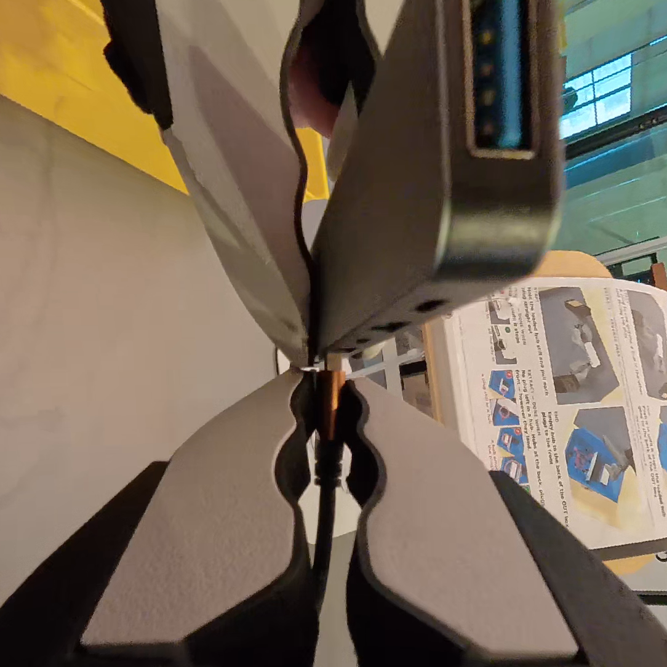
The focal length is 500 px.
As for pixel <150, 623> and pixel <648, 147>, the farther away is pixel <648, 147>.
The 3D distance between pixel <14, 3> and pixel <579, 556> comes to 34.6 cm.
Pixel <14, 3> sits 28.1 cm from the camera.
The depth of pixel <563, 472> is 47.3 cm.
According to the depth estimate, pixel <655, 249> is 383.3 cm from the camera.
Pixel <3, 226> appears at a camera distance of 31.7 cm.
